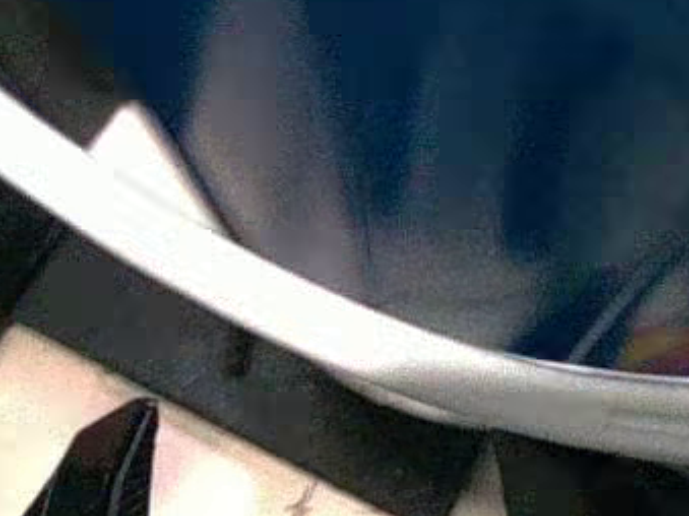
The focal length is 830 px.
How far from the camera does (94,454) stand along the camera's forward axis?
87 millimetres

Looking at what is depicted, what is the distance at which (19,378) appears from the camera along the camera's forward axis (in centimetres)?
75.3

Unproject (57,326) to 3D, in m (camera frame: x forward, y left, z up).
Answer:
(0.747, 0.273, -0.064)

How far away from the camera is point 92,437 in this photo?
0.091 metres

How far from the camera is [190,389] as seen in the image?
2.290 ft

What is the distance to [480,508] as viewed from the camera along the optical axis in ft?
2.175

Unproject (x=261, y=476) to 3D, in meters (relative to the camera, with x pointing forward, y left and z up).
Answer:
(0.692, 0.073, -0.189)

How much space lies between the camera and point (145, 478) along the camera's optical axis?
3.75 inches

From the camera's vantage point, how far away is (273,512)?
2.224 feet

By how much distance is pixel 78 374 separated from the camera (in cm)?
74.8

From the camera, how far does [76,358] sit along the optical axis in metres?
0.756

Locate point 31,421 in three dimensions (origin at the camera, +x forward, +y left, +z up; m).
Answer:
(0.733, 0.296, -0.154)
